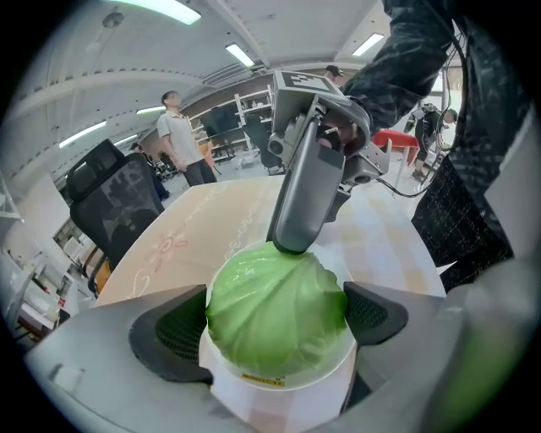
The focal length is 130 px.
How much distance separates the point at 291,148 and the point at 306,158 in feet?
0.223

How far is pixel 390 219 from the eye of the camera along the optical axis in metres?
0.162

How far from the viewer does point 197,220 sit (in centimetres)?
25.1

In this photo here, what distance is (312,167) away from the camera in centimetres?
7.1

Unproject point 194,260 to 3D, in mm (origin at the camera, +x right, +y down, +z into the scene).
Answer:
(-117, 66, 168)

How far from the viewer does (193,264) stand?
0.164 m

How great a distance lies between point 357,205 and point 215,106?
184.65 inches

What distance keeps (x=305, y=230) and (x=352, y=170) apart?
89 millimetres

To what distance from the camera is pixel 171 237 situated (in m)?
0.222

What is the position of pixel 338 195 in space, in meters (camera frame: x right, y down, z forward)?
(0.079, -0.026, 0.143)

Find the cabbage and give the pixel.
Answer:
(275,305)

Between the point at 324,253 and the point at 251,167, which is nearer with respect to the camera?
the point at 324,253

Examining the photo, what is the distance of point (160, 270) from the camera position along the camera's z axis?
0.161 m

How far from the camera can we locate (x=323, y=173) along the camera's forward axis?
0.071 m

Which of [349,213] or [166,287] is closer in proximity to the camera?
[166,287]

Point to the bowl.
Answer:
(303, 378)

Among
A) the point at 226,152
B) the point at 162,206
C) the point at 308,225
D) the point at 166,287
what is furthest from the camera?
the point at 226,152

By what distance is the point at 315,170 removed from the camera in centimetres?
7.1

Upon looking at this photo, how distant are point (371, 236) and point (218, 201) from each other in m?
0.312
